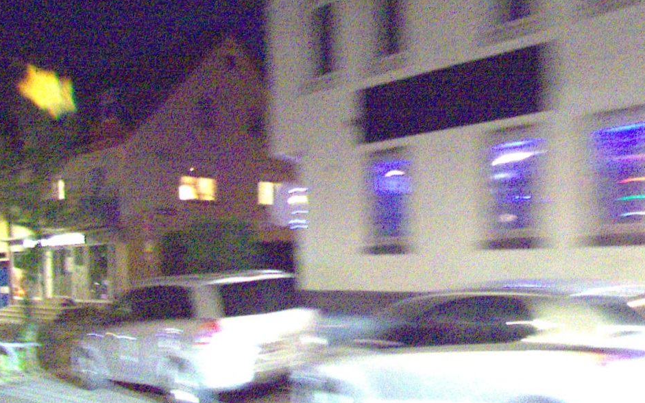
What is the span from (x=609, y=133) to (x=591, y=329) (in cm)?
539

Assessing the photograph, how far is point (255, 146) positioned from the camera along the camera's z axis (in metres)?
31.9

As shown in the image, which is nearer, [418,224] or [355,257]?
[418,224]

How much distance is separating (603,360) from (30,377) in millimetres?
11044

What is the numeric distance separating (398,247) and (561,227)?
10.8 ft

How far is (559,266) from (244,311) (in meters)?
4.58

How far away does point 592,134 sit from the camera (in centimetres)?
929

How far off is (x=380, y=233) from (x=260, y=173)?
65.3ft

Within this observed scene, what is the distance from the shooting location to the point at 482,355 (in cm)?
509

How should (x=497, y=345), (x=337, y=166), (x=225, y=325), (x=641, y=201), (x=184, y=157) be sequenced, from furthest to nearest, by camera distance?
1. (x=184, y=157)
2. (x=337, y=166)
3. (x=641, y=201)
4. (x=225, y=325)
5. (x=497, y=345)

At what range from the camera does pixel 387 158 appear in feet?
40.9

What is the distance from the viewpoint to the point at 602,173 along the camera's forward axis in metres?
9.20

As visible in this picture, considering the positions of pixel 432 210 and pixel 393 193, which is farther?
pixel 393 193

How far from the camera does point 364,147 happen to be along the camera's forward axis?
12782mm

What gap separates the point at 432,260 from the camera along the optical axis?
11332 mm

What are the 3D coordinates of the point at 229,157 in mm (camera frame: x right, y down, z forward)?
(-3887, -1766, 30942)

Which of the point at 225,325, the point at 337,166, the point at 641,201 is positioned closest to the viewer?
the point at 225,325

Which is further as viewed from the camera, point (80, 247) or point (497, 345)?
point (80, 247)

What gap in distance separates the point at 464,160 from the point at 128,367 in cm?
581

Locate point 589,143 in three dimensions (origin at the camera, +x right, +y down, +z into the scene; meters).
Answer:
(3.74, -0.82, 9.33)

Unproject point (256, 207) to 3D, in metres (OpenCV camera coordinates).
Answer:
(-2.88, 0.31, 31.60)

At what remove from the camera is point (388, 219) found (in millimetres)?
12404

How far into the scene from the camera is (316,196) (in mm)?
13794
